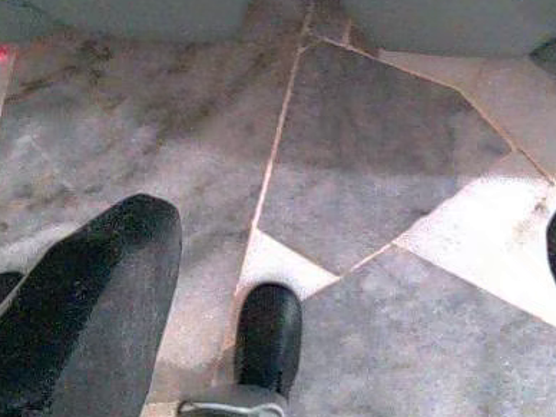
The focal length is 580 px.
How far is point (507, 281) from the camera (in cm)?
61.9
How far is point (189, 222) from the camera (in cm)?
63.5
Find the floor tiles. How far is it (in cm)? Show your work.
Location: (374, 144)
Edge pixels: (338, 271), (414, 76)
Size in the image = √((414 − 338)² + (271 − 76)²) = 209 px
True size ≈ 22.8 cm
Distance = focal length × true size ÷ size in the image = 580 × 22.8 ÷ 209 = 63.3 cm
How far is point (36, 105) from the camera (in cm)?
64.5
